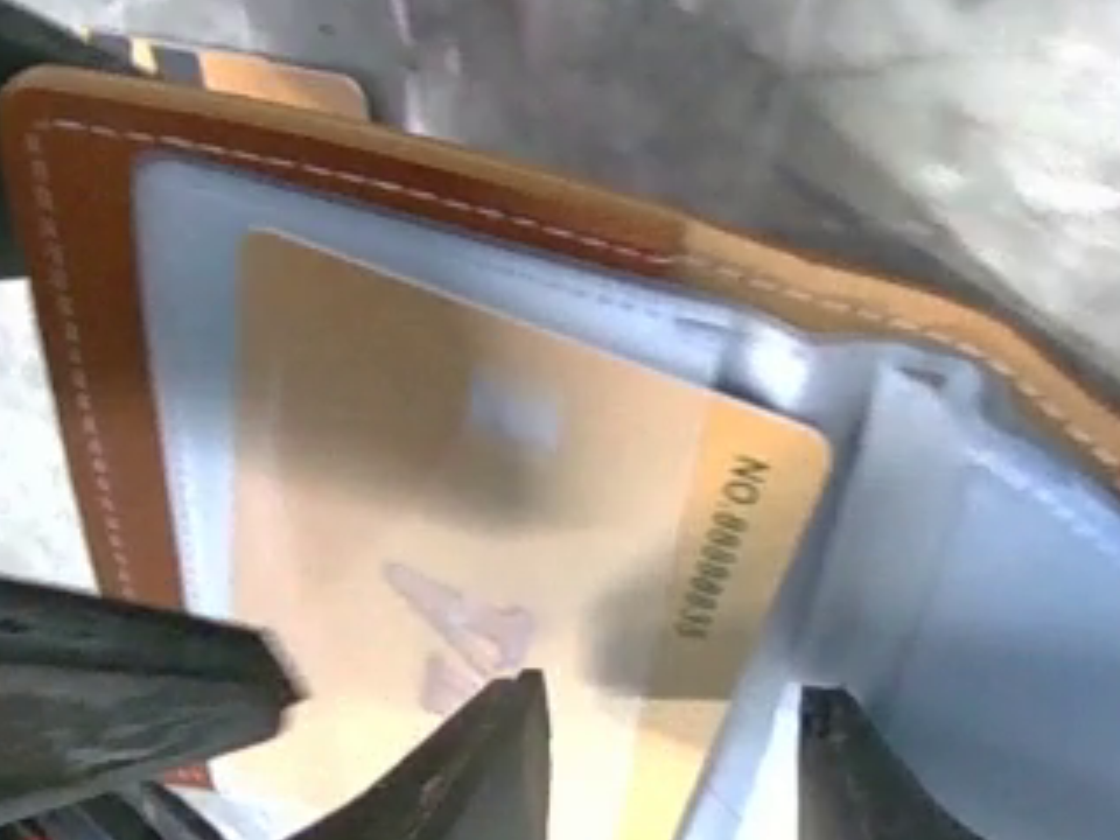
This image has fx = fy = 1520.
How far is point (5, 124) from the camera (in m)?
0.122
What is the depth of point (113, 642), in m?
0.121
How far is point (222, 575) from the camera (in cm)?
15.1
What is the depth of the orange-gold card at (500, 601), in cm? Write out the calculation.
True span ~ 5.0 cm
Edges: (236, 507), (737, 685)
Span in the image = sqrt((737 - 236)**2 + (685 - 507)**2) = 532 px
Depth = focal length * true span / span in the image = 1520 * 5.0 / 532 = 14.3 cm
